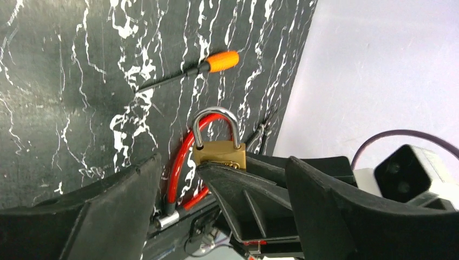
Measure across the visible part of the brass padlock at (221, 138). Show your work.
True span ≈ 3.1 cm
Edges: (194, 139), (239, 138)
Apparent span = √((239 - 194)² + (139 - 138)²) = 45 px
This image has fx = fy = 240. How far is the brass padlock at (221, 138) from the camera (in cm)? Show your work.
Depth = focal length × true span / apparent span = 240 × 3.1 / 45 = 16.5 cm
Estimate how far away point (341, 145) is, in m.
0.66
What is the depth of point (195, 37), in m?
0.34
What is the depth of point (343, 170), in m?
0.19
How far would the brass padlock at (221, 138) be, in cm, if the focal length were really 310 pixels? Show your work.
Depth = focal length × true span / apparent span = 310 × 3.1 / 45 = 21.4 cm
